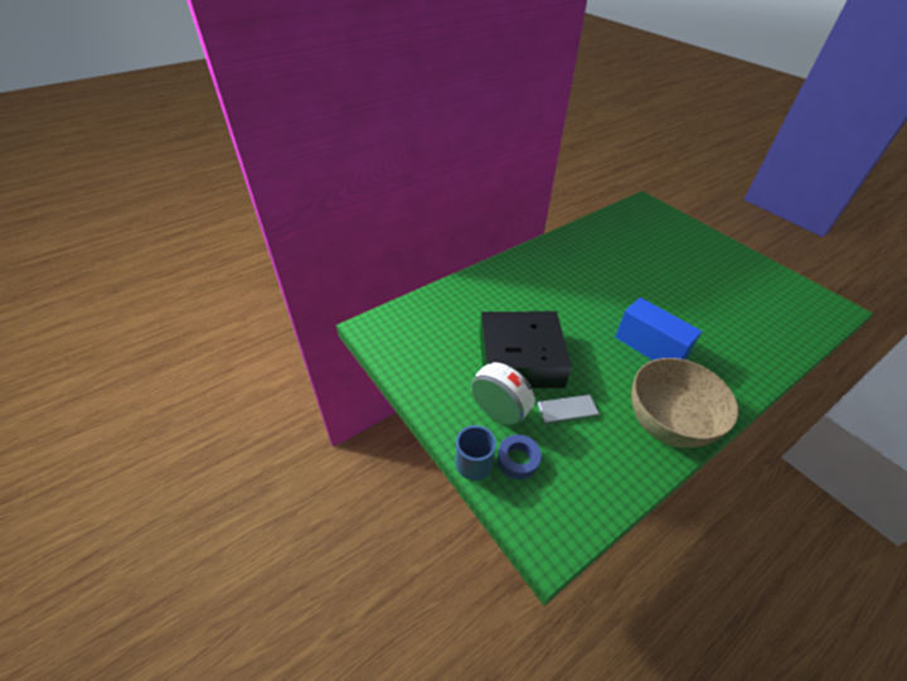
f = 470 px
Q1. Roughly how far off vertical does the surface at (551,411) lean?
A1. 89 degrees.

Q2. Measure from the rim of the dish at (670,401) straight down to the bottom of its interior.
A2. 0.042 m.

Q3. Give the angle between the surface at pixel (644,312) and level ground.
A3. 1 degree.

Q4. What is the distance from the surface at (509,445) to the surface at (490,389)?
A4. 0.077 m.

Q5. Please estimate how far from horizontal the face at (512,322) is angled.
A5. 0 degrees.

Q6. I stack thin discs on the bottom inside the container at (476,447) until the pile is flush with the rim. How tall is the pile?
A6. 0.050 m.

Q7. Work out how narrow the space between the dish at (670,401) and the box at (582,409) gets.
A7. 0.048 m.

